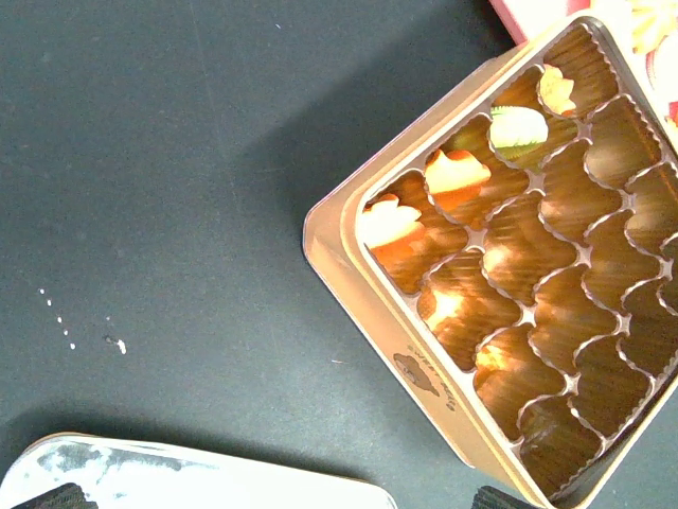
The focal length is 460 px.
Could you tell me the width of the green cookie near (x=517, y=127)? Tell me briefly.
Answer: 0.018 m or so.
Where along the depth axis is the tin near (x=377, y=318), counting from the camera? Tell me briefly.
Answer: Roughly 0.212 m.
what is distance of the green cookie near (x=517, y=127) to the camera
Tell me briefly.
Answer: 0.219 m or so.
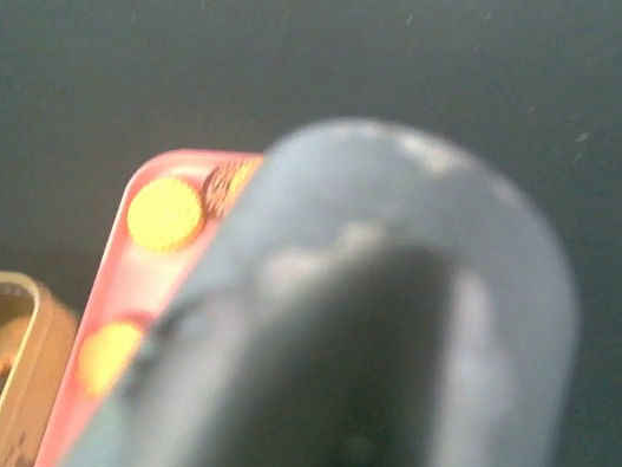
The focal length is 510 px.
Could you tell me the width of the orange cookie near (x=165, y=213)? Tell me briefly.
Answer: 0.047 m or so.
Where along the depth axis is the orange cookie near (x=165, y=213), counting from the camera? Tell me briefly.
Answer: Roughly 0.314 m.
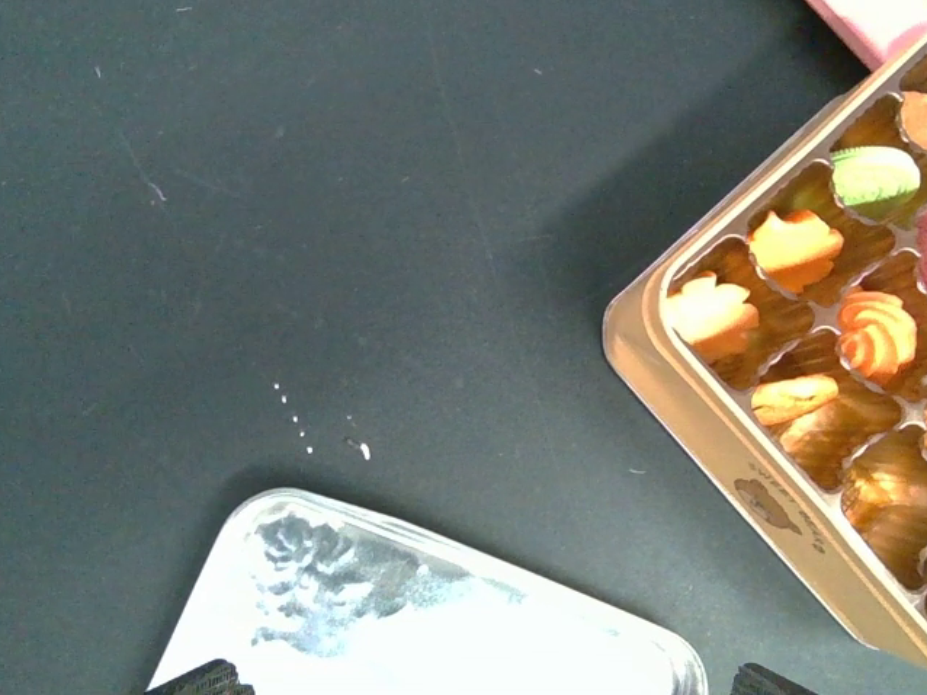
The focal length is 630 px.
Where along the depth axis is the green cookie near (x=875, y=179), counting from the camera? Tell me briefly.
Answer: Roughly 0.233 m.
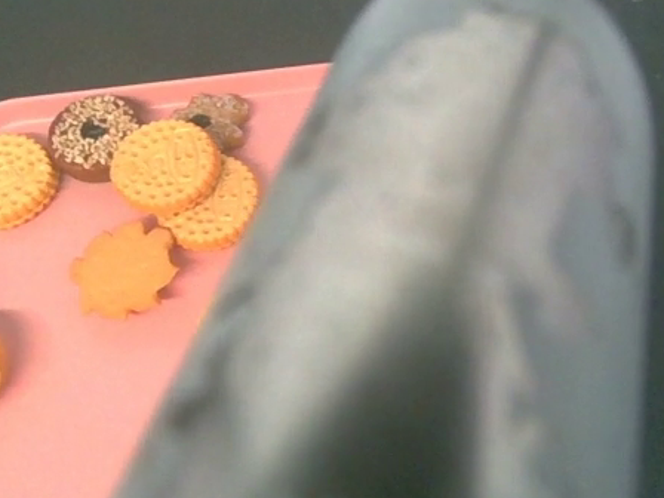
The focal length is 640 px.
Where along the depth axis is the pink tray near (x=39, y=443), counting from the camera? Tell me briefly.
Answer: Roughly 0.241 m.
